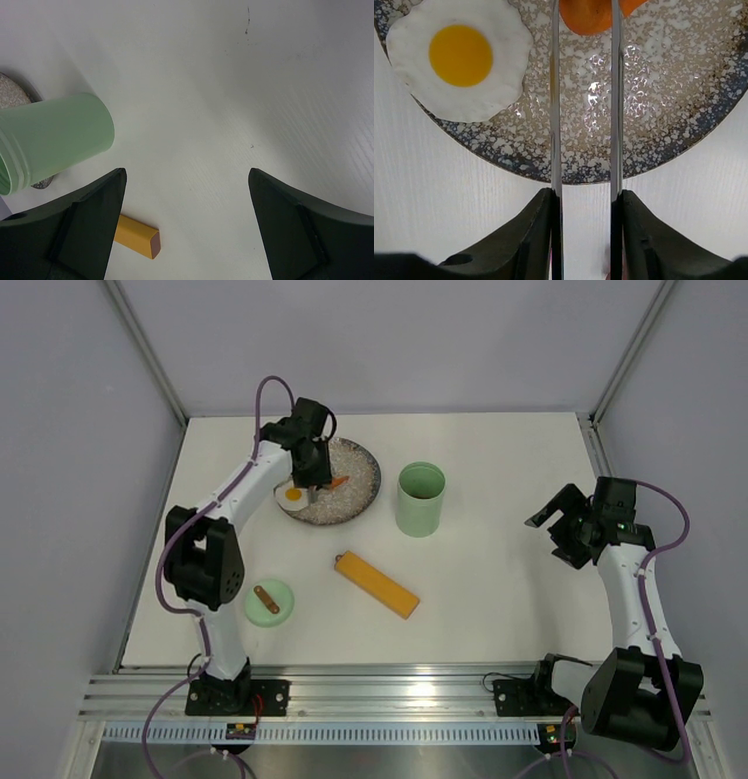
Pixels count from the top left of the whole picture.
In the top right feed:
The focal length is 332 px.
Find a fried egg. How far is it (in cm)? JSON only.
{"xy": [460, 49], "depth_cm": 21.5}
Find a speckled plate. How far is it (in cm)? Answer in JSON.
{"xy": [695, 103], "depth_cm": 25.0}
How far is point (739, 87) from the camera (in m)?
0.240
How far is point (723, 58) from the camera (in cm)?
24.1
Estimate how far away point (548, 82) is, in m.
0.240
